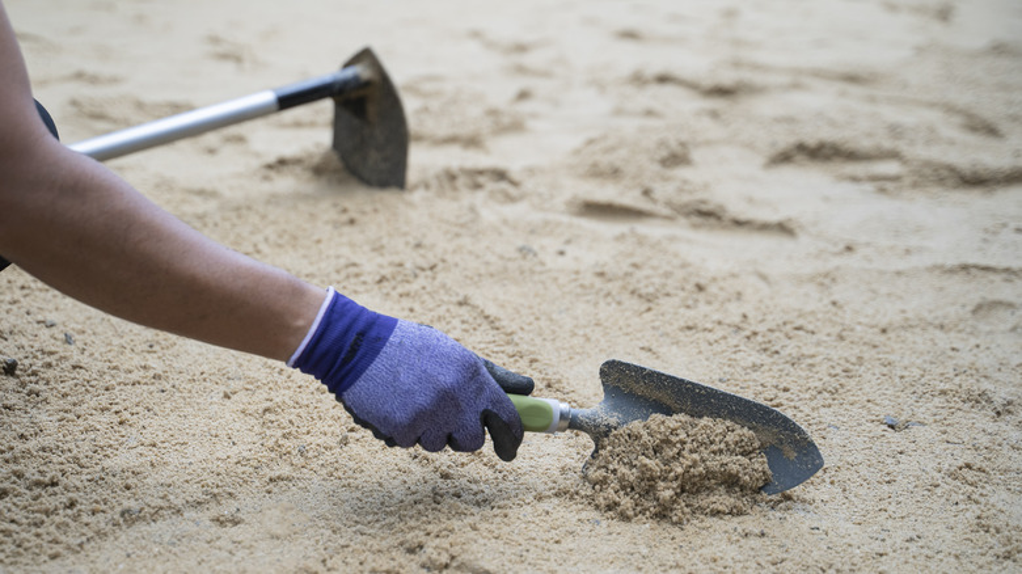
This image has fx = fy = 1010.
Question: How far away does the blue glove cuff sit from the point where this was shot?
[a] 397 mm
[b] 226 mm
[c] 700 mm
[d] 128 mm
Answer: c

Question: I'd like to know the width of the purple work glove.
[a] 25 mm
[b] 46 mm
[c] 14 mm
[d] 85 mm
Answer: d

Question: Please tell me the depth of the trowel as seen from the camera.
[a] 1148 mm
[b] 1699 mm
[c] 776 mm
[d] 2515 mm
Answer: c

